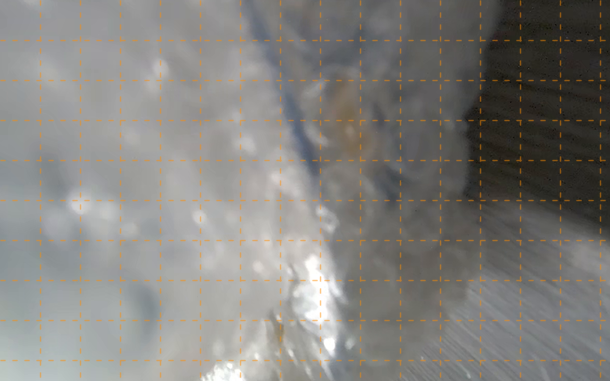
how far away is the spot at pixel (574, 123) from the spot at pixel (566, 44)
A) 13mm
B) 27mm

A)

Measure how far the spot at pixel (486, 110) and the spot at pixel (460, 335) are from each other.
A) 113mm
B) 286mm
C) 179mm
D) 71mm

D)

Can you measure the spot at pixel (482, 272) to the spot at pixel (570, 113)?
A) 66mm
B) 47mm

B)

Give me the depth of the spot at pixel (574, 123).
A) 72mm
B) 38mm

A)

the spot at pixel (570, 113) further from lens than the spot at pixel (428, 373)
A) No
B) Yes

A)

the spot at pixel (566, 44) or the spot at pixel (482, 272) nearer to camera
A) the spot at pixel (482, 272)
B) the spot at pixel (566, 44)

B)

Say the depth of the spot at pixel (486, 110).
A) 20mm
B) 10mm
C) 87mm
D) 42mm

C)

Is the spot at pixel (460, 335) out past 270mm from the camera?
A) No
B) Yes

A)

